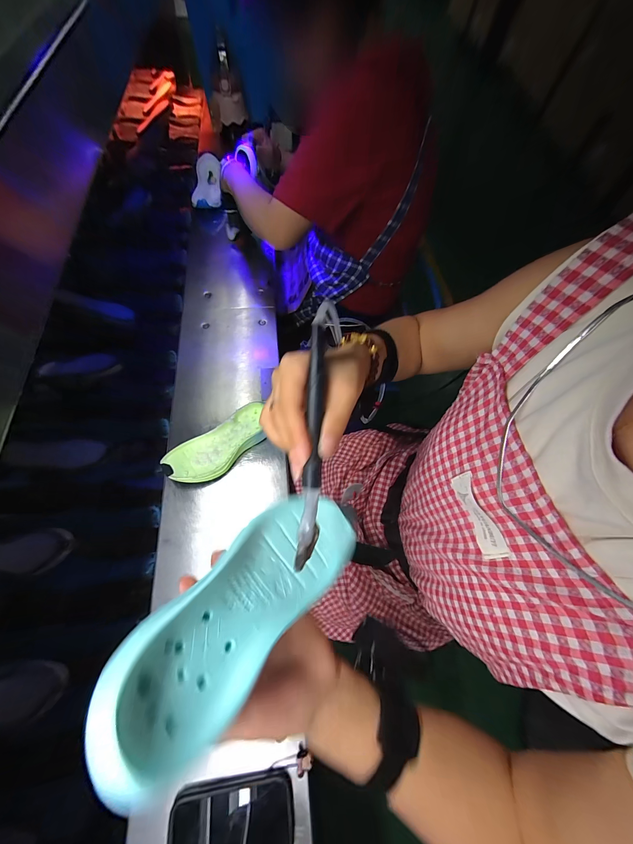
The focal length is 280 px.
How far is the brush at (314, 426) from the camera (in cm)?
20.1
